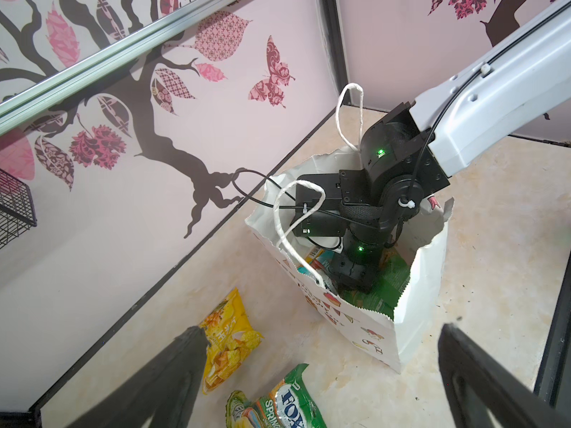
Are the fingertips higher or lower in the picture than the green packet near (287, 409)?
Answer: higher
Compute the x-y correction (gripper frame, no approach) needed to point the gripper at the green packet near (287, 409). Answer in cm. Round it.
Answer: left by 4 cm, down by 32 cm
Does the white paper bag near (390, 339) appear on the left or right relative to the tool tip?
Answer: right
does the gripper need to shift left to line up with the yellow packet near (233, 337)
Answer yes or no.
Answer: yes
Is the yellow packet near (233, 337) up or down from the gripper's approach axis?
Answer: down
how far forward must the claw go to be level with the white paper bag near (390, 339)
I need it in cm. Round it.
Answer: 9 cm
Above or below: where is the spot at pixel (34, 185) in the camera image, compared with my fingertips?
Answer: above
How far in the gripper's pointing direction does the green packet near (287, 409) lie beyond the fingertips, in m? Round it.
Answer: 0.13 m
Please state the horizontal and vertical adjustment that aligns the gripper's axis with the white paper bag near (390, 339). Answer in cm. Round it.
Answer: right by 7 cm, down by 12 cm
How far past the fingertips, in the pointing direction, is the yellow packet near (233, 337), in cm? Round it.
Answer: 24 cm
